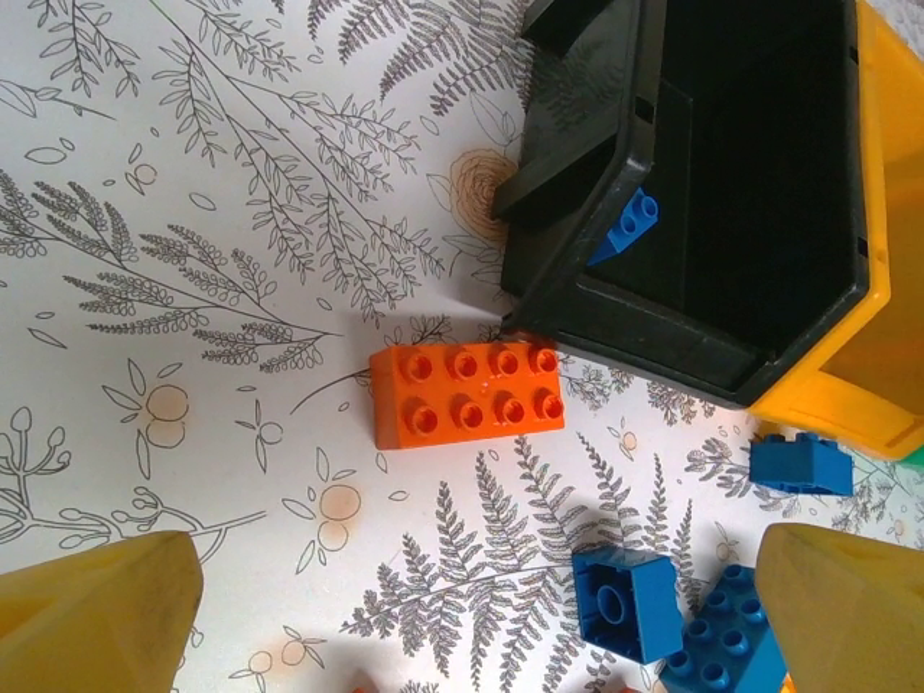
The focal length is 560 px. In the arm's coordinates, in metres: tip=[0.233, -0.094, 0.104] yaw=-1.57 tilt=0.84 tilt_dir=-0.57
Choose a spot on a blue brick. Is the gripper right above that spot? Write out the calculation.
Blue brick: pixel (630, 617)
Spot straight below the gripper: (321, 520)
Gap right in the image ≈ 0.102 m
Gap up in the image ≈ -0.035 m
Image right, in the arm's axes = (cos(yaw), sin(yaw)) = (cos(-1.57), sin(-1.57)) = (0.001, -1.000)
Image up, in the arm's axes = (-sin(yaw), cos(yaw)) = (1.000, 0.001)
Move = gap right * image right + gap up * image up = 0.102 * (0.001, -1.000) + (-0.035) * (1.000, 0.001) = (-0.035, -0.102) m
New position = tip + move = (0.233, -0.094) + (-0.035, -0.102) = (0.198, -0.196) m
Length of the move = sqrt((-0.035)^2 + (-0.102)^2) = 0.108 m
Lined up (within 0.02 m)? 0.108 >= 0.02, so no
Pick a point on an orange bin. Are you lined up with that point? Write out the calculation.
Orange bin: pixel (855, 390)
Spot straight below the gripper: (321, 520)
Gap right in the image ≈ 0.222 m
Gap up in the image ≈ 0.048 m
Image right, in the arm's axes = (cos(yaw), sin(yaw)) = (cos(-1.57), sin(-1.57)) = (0.001, -1.000)
Image up, in the arm's axes = (-sin(yaw), cos(yaw)) = (1.000, 0.001)
Move = gap right * image right + gap up * image up = 0.222 * (0.001, -1.000) + 0.048 * (1.000, 0.001) = (0.048, -0.222) m
New position = tip + move = (0.233, -0.094) + (0.048, -0.222) = (0.281, -0.316) m
Length of the move = sqrt(0.048^2 + (-0.222)^2) = 0.227 m
Lined up (within 0.02 m)? 0.227 >= 0.02, so no
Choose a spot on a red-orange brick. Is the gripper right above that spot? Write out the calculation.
Red-orange brick: pixel (438, 393)
Spot straight below the gripper: (321, 520)
Gap right in the image ≈ 0.029 m
Gap up in the image ≈ 0.039 m
Image right, in the arm's axes = (cos(yaw), sin(yaw)) = (cos(-1.57), sin(-1.57)) = (0.001, -1.000)
Image up, in the arm's axes = (-sin(yaw), cos(yaw)) = (1.000, 0.001)
Move = gap right * image right + gap up * image up = 0.029 * (0.001, -1.000) + 0.039 * (1.000, 0.001) = (0.039, -0.029) m
New position = tip + move = (0.233, -0.094) + (0.039, -0.029) = (0.272, -0.123) m
Length of the move = sqrt(0.039^2 + (-0.029)^2) = 0.049 m
Lined up (within 0.02 m)? 0.049 >= 0.02, so no
